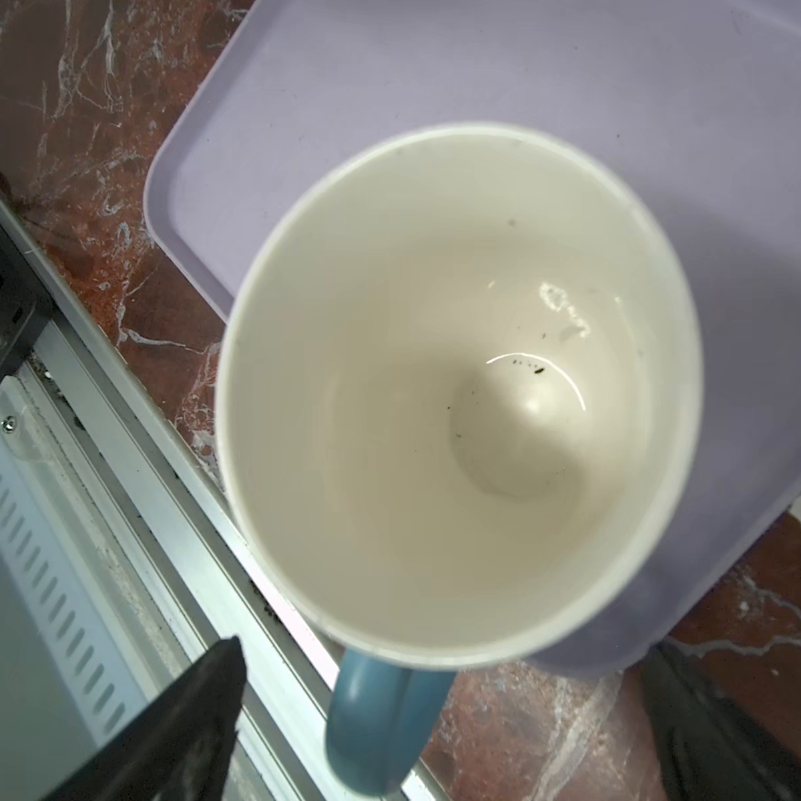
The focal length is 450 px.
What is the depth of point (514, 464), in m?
0.159
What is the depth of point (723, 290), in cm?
15.3
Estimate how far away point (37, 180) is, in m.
0.302
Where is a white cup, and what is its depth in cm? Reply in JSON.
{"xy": [522, 410], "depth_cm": 16.0}
